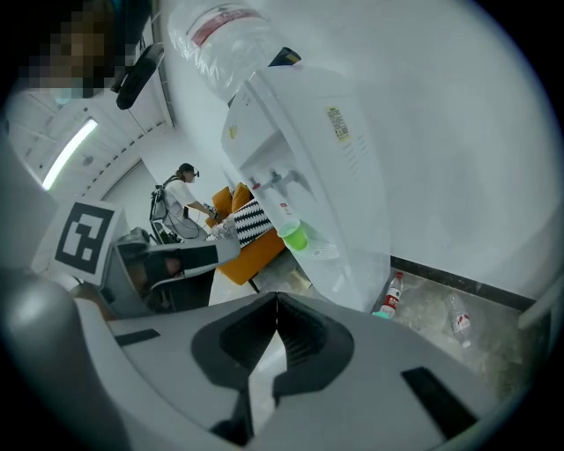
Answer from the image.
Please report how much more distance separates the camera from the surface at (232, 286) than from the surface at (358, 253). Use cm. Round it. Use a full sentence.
The offset in depth of the surface at (232, 286) relative to the surface at (358, 253) is 89 cm.
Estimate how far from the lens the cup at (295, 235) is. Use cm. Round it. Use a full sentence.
The distance between the lens and the cup at (295, 235) is 35 cm.
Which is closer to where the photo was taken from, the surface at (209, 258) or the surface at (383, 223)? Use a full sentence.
Between the surface at (209, 258) and the surface at (383, 223), the lens is nearest to the surface at (209, 258).
